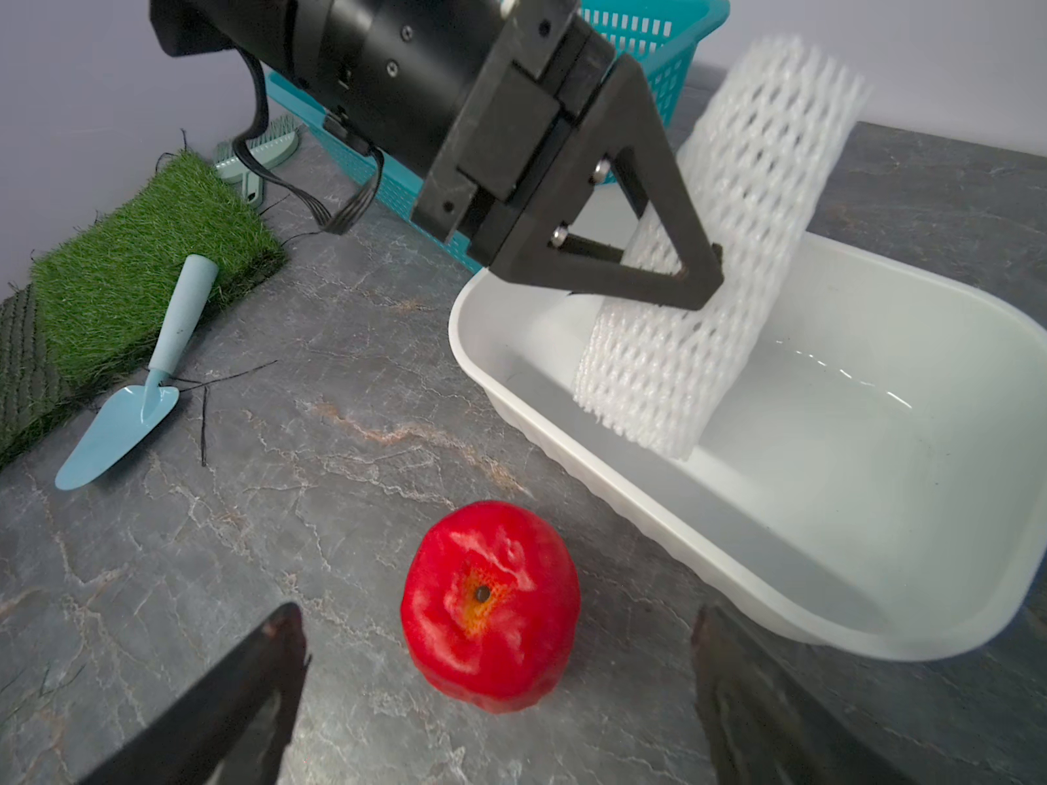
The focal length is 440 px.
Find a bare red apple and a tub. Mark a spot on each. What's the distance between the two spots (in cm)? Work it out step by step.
Bare red apple: at (490, 606), depth ~ 15.4 cm
Tub: at (847, 475), depth ~ 21.4 cm
Offset in the image plane ~ 17.5 cm
Depth offset = 21.4 - 15.4 = 6.0 cm
Distance = sqrt(offset in the image plane**2 + depth offset**2) = sqrt(17.5**2 + 6.0**2) = 18.5 cm
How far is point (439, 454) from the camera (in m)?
0.274
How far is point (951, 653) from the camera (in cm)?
12.2
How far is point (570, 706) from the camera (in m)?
0.191
